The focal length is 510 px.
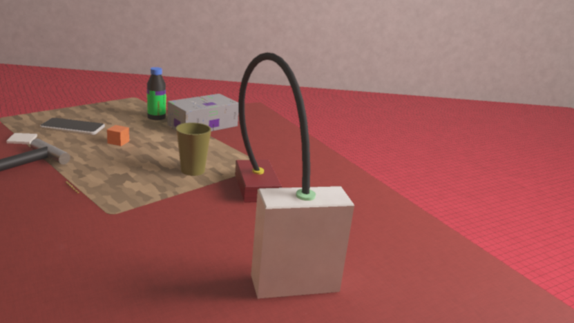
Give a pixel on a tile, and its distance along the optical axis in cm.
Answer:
(21, 138), 118.9 cm

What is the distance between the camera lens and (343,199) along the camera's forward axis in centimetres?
73.3

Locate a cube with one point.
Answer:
(117,135)

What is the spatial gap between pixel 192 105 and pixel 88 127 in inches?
10.51

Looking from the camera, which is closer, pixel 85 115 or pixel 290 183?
pixel 290 183

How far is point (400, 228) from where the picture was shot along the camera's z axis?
38.81 inches

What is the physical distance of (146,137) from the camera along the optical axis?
4.193ft

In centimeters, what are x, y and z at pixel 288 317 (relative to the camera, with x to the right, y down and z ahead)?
(0.2, 22.3, 72.5)

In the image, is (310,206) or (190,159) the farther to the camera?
(190,159)

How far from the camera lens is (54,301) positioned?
27.90 inches

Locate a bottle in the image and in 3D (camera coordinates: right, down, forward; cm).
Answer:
[156,95], at (-35.4, -17.9, 136.9)

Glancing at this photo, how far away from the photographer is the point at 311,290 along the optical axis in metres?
0.77

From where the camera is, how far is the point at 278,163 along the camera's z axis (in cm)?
120.9

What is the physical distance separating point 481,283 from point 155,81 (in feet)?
3.11

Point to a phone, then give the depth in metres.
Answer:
(72, 125), 1.282 metres

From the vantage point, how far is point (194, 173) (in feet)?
3.62

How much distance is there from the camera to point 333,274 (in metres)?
0.77

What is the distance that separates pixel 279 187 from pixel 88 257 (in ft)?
1.25

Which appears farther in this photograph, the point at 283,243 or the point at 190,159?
the point at 190,159

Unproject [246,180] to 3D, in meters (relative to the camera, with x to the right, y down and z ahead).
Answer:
(-0.081, 0.039, 1.025)

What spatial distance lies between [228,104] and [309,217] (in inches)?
28.37
